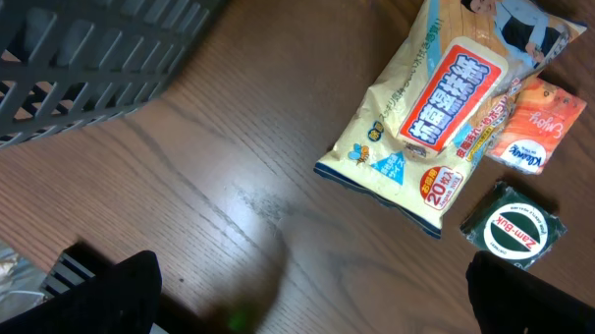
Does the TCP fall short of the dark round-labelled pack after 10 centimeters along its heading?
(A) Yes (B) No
A
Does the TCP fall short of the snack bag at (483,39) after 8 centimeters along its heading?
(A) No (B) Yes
B
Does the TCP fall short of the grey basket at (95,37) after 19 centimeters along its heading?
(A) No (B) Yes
A
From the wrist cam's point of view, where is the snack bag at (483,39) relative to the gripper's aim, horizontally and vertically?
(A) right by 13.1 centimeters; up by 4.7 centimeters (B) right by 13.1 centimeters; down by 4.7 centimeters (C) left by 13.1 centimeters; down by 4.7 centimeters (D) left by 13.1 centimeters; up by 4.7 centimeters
A
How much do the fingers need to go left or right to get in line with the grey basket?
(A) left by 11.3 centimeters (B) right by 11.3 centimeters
A
